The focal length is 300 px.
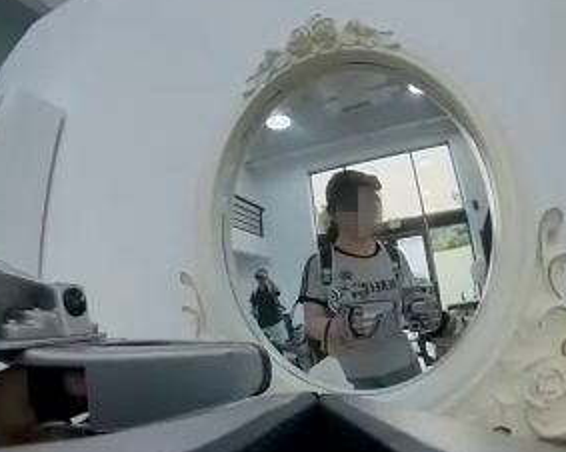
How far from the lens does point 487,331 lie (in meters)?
0.304

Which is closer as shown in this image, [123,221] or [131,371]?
[131,371]

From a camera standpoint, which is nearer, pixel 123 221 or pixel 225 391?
pixel 225 391

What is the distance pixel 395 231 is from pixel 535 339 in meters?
0.242

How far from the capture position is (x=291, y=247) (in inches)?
19.64

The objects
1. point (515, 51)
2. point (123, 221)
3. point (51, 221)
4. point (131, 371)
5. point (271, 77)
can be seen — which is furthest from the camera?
point (51, 221)

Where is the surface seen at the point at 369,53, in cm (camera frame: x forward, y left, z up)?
(45.8, -13.7, 29.3)

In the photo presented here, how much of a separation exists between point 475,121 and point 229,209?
0.426 meters

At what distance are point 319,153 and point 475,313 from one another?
35.1 centimetres

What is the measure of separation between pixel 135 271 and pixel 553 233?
716mm

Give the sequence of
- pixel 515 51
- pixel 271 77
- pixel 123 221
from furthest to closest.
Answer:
pixel 123 221 → pixel 271 77 → pixel 515 51

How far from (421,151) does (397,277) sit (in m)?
0.197

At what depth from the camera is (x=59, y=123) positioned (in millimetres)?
990

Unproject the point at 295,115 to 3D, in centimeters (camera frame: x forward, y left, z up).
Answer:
(53.9, -1.9, 20.3)

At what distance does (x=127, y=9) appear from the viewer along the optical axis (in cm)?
99.4

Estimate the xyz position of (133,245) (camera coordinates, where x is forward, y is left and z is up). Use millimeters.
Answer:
(619, 318, -38)

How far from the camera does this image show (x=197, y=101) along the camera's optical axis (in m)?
0.621

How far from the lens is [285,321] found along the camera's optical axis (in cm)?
47.6

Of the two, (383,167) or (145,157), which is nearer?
(383,167)

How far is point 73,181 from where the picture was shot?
32.78 inches

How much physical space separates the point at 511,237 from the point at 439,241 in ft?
0.332

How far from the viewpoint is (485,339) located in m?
0.302

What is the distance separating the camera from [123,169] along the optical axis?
699 mm
